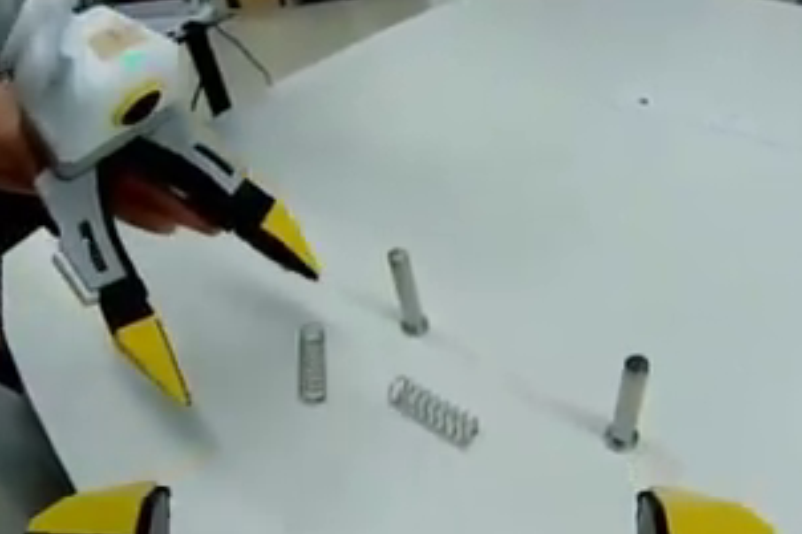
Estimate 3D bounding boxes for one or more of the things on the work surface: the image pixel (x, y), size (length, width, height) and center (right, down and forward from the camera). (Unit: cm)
metal bolt: [622, 431]; [1.3, 1.0, 5.6]; [10.3, 6.5, 23.4] cm

